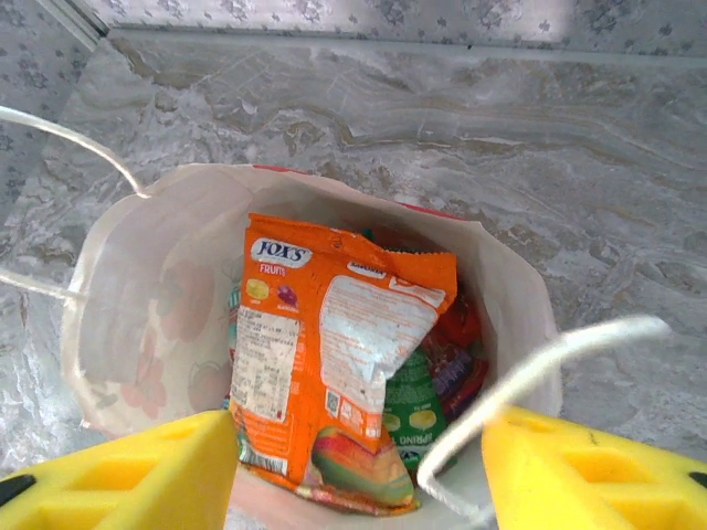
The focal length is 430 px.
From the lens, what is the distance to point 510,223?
0.433 metres

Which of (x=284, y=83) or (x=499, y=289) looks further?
(x=284, y=83)

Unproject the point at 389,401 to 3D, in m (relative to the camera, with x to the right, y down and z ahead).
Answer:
(0.020, 0.081, 0.255)

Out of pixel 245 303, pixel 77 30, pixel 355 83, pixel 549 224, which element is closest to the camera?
pixel 245 303

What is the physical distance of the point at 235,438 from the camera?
0.096m

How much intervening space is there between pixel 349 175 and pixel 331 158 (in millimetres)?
34

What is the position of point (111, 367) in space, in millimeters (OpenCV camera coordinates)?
(-131, 55, 231)

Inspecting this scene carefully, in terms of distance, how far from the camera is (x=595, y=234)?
408 mm

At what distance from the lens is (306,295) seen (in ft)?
0.769

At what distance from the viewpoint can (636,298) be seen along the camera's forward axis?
1.254ft

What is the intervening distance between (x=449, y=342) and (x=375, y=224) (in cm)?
10.7

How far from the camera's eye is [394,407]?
25.5 cm

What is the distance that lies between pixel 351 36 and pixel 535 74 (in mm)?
246

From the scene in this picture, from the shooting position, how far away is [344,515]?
0.240 metres

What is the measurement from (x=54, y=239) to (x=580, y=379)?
0.668 m

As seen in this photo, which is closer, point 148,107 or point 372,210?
point 372,210

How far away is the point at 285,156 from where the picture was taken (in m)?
0.532

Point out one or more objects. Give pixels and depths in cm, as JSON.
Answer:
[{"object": "orange packet", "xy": [320, 354], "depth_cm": 22.8}]
